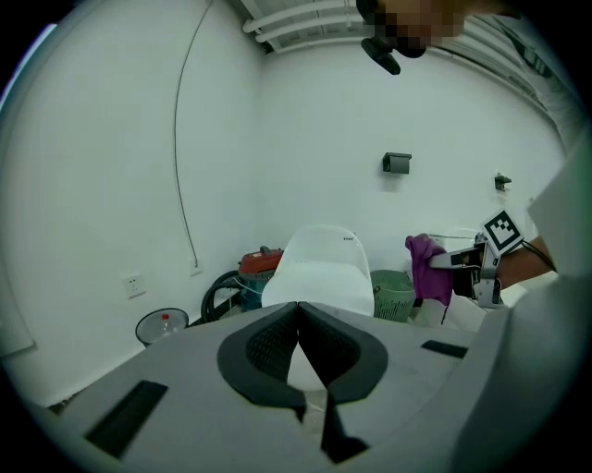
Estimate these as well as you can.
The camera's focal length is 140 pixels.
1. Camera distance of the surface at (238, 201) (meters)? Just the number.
1.010
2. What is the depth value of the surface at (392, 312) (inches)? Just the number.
25.9
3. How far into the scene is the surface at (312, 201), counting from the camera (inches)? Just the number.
41.1
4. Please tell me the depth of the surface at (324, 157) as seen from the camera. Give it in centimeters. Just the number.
97.0
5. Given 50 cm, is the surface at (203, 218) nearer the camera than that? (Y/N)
N
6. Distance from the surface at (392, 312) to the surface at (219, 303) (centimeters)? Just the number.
110.6
